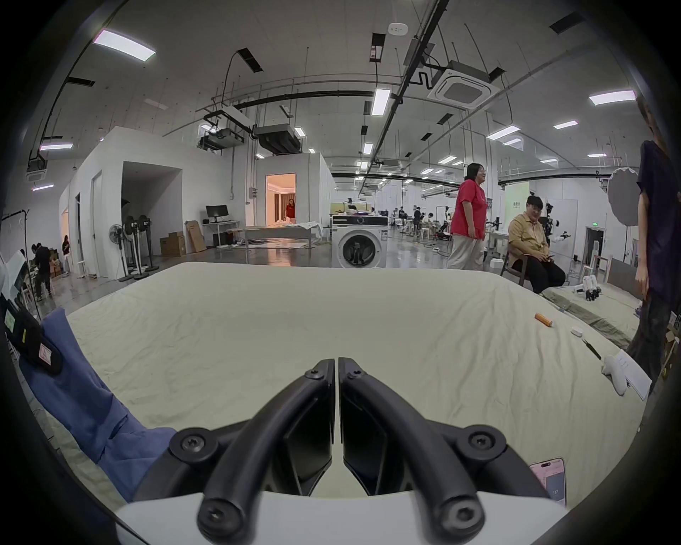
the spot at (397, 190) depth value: 740.7 centimetres
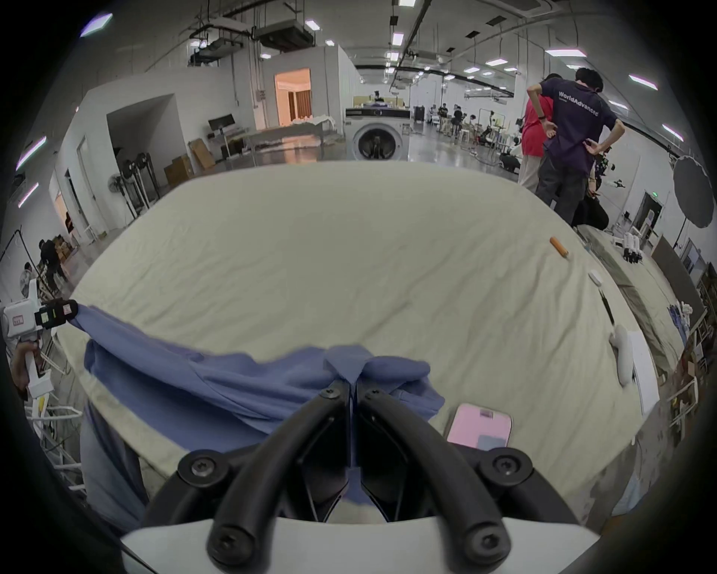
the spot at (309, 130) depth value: 154.3 centimetres
